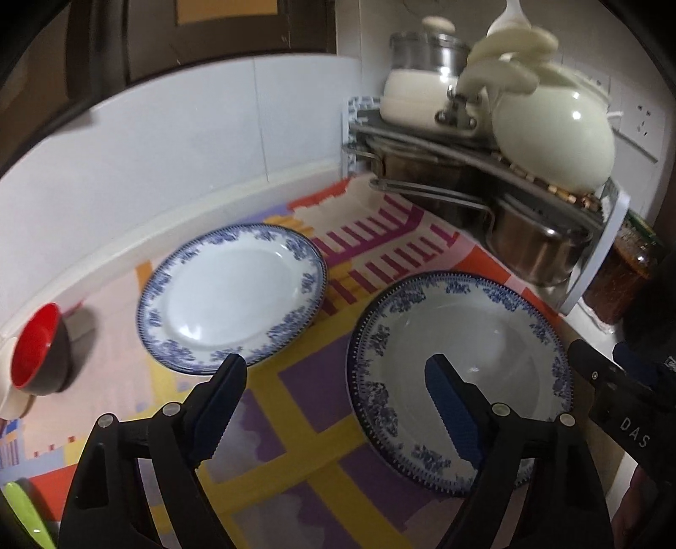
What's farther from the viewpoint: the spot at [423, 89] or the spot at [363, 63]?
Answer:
The spot at [363, 63]
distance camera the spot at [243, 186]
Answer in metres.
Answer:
0.343 m
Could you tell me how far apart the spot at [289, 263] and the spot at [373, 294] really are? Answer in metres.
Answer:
0.098 m
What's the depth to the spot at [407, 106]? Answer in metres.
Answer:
0.260 m
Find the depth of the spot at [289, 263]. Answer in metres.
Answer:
0.282 m
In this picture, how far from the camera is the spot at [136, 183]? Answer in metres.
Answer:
0.240 m
